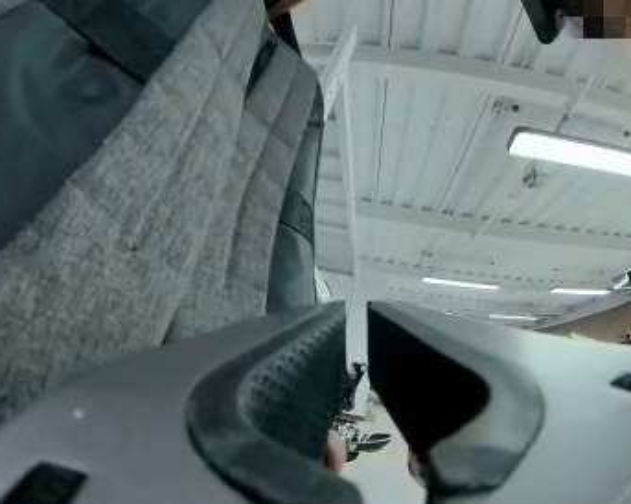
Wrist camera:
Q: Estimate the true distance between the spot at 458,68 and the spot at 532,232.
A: approximately 2439 millimeters
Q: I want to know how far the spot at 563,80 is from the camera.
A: approximately 1042 millimeters
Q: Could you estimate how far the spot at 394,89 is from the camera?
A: approximately 1542 millimeters
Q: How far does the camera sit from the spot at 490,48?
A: approximately 1083 millimeters
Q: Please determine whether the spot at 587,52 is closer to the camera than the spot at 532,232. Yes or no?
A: yes
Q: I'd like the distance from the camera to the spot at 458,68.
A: approximately 1175 millimeters
